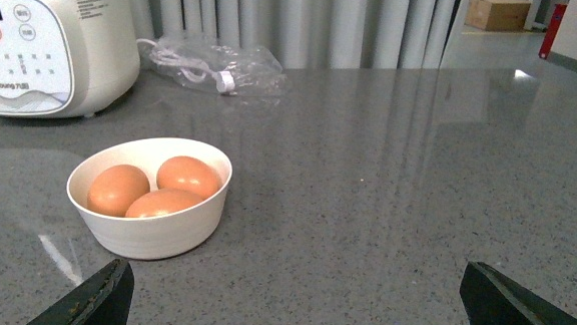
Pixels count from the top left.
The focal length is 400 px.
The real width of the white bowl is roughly 0.10m.
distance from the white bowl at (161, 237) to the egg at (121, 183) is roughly 0.06m
